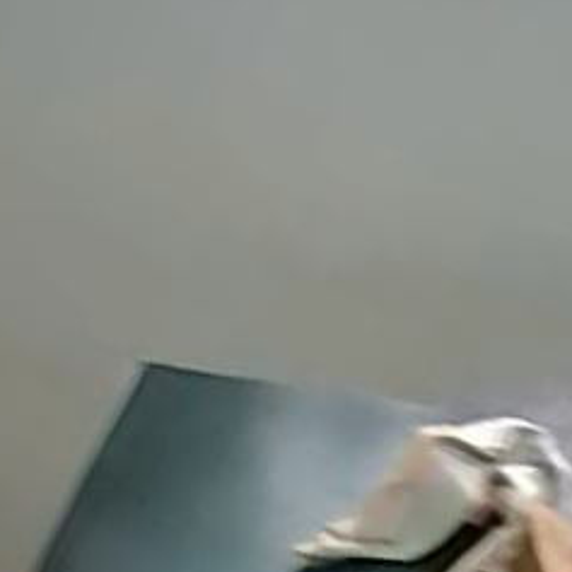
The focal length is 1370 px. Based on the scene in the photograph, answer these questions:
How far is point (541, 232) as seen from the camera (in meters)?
1.606

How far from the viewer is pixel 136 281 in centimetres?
199.8

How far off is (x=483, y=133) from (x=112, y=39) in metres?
0.551

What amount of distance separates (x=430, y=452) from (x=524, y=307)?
874mm

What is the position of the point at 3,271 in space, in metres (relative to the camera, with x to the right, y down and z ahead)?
(-0.430, -0.022, 2.069)

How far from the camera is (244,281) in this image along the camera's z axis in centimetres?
192.1

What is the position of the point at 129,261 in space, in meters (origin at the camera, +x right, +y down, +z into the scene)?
(-0.230, -0.035, 1.995)

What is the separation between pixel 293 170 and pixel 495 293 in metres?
0.299

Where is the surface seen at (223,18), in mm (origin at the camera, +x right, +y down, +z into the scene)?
(-77, -328, 1670)

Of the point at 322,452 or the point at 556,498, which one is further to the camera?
the point at 322,452

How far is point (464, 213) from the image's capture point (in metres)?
1.653

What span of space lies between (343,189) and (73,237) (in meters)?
0.488

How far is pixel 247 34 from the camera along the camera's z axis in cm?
166.3

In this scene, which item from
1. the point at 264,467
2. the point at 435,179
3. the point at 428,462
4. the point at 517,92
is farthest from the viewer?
the point at 435,179

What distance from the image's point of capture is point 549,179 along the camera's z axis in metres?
1.538

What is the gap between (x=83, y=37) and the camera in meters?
1.833

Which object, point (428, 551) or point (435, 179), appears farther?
point (435, 179)

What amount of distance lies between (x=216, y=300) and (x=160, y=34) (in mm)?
397

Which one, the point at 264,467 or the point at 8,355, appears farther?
the point at 8,355

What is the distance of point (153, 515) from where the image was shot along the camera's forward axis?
3.036 feet

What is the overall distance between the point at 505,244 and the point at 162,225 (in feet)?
1.706

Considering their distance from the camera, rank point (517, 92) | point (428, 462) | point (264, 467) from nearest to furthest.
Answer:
point (428, 462)
point (264, 467)
point (517, 92)

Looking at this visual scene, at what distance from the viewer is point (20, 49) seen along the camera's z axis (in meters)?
1.924
